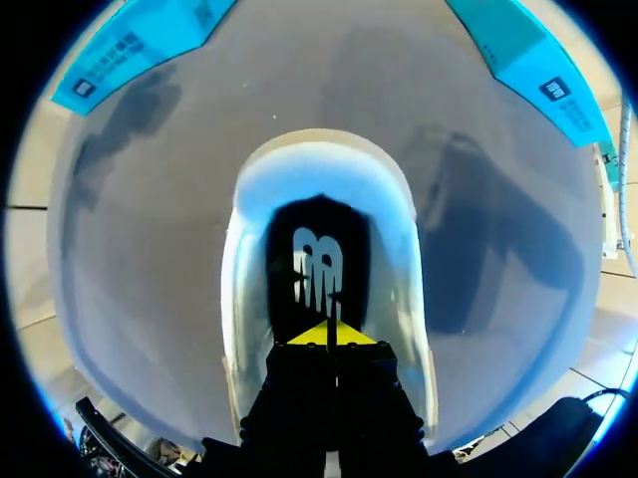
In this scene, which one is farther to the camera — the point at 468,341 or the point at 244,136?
the point at 468,341

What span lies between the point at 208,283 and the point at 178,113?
0.590ft

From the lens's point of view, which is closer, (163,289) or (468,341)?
(163,289)

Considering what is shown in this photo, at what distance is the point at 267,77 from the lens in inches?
5.76

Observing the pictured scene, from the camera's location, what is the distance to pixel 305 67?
0.148m

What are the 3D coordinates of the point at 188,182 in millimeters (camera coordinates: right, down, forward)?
(-128, -55, 148)

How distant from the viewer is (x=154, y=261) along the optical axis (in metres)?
0.149

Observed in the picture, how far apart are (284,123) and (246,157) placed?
0.042 meters

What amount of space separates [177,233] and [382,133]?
0.653 feet

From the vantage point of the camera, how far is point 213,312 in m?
0.156

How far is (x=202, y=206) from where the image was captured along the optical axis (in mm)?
151

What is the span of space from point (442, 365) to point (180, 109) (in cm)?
38.8

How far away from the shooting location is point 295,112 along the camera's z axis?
151 mm

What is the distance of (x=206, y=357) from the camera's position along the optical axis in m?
0.158

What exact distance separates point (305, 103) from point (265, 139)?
48 millimetres

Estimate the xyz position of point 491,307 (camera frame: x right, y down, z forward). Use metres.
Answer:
(0.175, 0.069, 0.175)

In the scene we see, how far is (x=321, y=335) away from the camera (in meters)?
0.089

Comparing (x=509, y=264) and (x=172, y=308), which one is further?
(x=509, y=264)

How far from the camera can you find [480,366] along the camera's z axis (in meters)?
0.181

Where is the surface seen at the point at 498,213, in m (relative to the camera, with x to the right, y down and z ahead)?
(0.175, -0.033, 0.170)

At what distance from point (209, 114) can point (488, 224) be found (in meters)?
0.294
